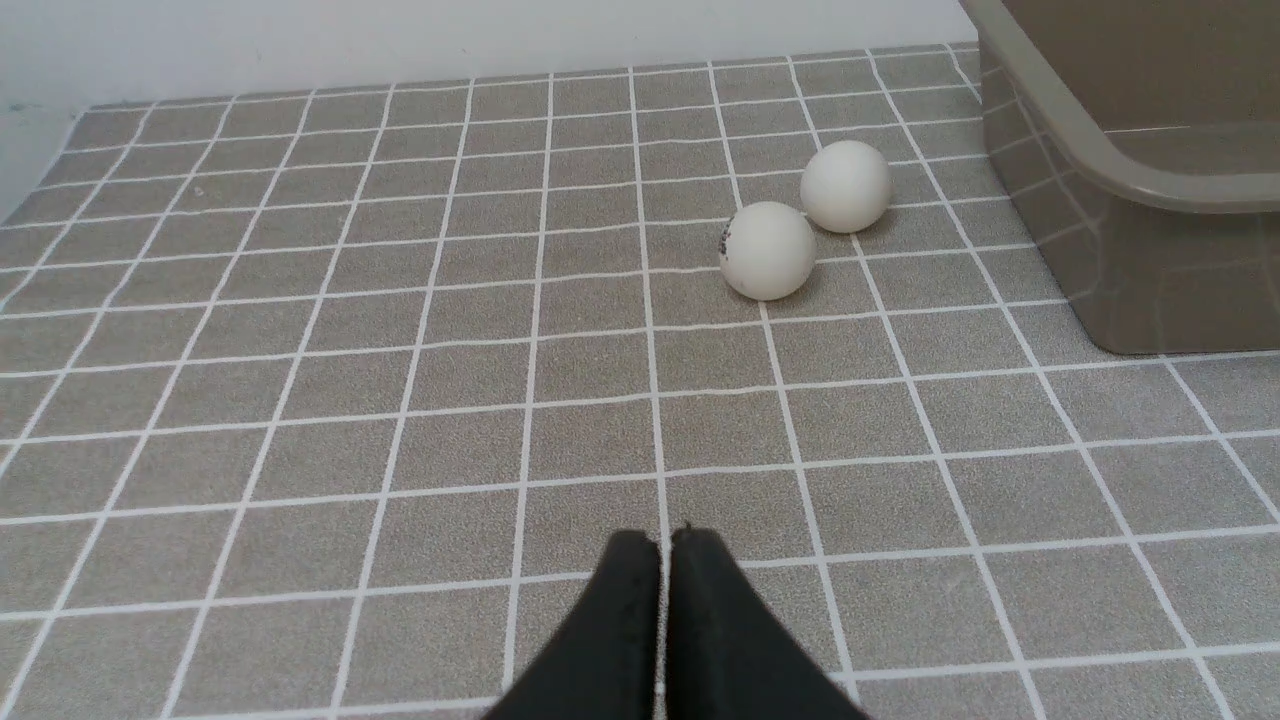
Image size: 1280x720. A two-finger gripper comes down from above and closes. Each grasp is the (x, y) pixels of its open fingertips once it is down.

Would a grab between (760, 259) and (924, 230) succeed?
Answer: No

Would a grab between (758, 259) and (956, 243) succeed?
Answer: No

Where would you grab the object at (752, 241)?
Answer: [[667, 288], [865, 257]]

